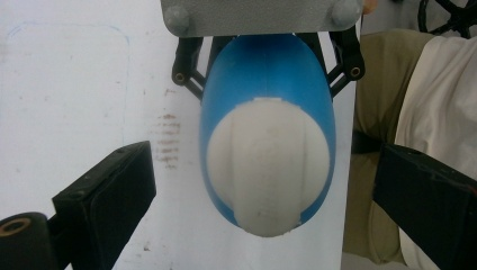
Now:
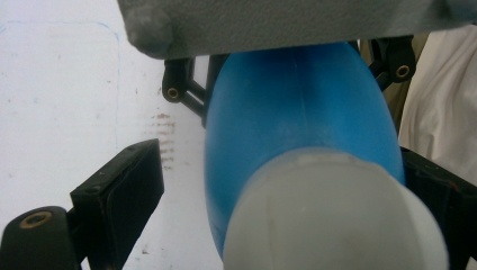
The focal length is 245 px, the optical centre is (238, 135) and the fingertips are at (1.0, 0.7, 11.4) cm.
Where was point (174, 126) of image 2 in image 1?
[180, 126]
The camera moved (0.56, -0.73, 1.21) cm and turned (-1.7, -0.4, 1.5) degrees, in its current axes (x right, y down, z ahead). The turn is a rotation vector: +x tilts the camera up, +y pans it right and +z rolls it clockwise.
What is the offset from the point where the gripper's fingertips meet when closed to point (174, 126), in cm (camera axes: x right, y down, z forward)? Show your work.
In image 1: (180, 126)
Lens distortion: small
Corrected for the turn = (180, 126) rotated by (1.7, 0.4, -1.5) degrees = (181, 120)
Parallax in x = 181 - 174 = 7 px, too small to triangulate
Depth: about 31.1 cm
Right of the camera = (x - centre x) * depth / focal length = (174 - 238) * 31.1 / 245 = -8.1 cm
Down from the camera = (y - centre y) * depth / focal length = (126 - 135) * 31.1 / 245 = -1.1 cm
Offset = (right, down, depth) - fingertips = (-8.1, -1.1, 31.1) - (1.0, 0.7, 11.4) = (-9.1, -1.8, 19.7) cm
Would the fingertips close on that exact spot? no
